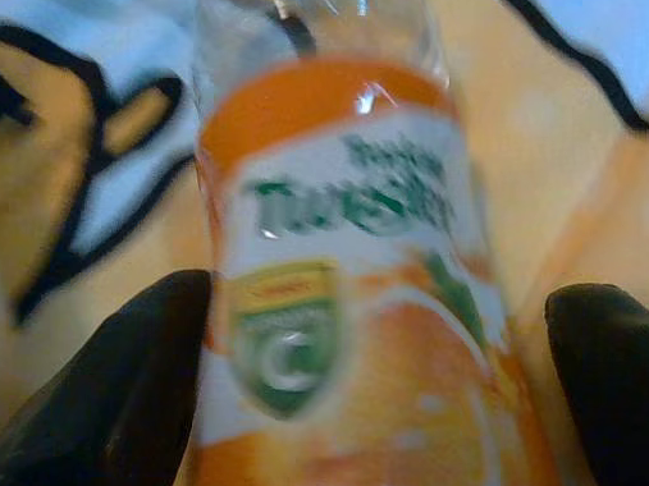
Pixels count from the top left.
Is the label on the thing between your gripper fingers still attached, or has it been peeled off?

Still attached

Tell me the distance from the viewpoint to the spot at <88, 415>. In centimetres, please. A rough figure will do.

6 cm

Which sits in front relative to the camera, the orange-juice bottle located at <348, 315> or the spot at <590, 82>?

the orange-juice bottle located at <348, 315>

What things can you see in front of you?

I can see a clear plastic bottle with an orange and white label, a colourful surface with black outlines behind it, and my two dark gripper fingers.

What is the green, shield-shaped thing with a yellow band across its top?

A badge printed on the label

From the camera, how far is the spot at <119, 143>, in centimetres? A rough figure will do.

13 cm

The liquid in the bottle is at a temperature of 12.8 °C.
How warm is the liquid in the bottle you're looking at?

The liquid in the bottle is at 12.8 °C.

